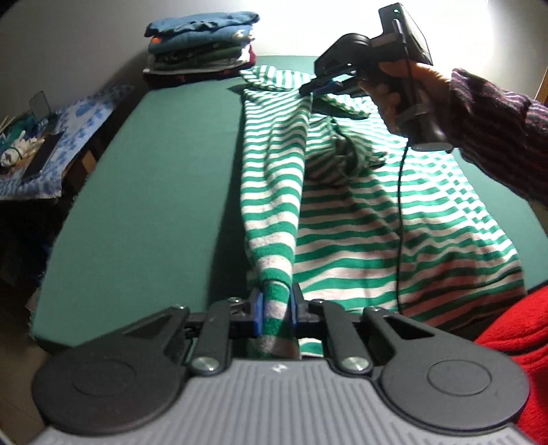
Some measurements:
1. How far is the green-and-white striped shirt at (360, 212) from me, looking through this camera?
around 28.1 cm
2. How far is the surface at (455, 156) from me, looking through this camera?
around 38.2 cm
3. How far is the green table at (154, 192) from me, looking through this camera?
around 30.0 cm
